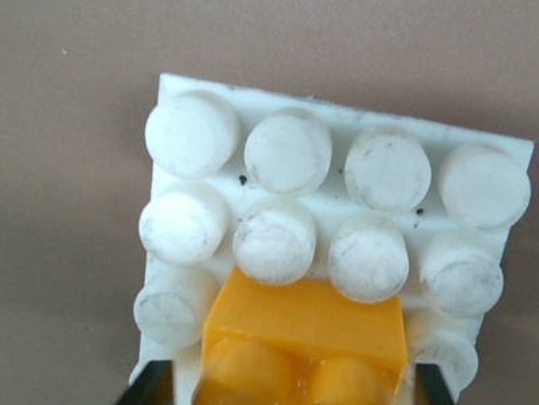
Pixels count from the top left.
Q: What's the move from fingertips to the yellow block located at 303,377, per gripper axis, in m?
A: right: 0.003 m / up: 0.005 m / back: 0.006 m
